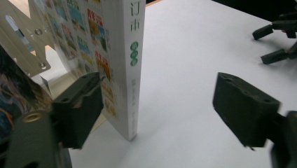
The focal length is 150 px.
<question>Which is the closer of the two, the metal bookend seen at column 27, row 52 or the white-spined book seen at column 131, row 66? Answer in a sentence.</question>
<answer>When the metal bookend seen at column 27, row 52 and the white-spined book seen at column 131, row 66 are compared by distance to the camera, the closer is the white-spined book.</answer>
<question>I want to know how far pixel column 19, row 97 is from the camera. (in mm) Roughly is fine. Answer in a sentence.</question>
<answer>In camera coordinates, pixel column 19, row 97 has a depth of 162 mm.</answer>
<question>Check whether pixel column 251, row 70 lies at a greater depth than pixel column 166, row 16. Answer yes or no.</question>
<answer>No</answer>
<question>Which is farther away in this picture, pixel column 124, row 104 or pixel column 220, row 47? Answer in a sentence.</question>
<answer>In terms of distance to the camera, between pixel column 124, row 104 and pixel column 220, row 47 the larger belongs to pixel column 220, row 47.</answer>
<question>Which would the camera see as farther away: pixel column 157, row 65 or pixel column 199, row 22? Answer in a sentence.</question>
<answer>Between pixel column 157, row 65 and pixel column 199, row 22, the one lying at greater depth is pixel column 199, row 22.</answer>
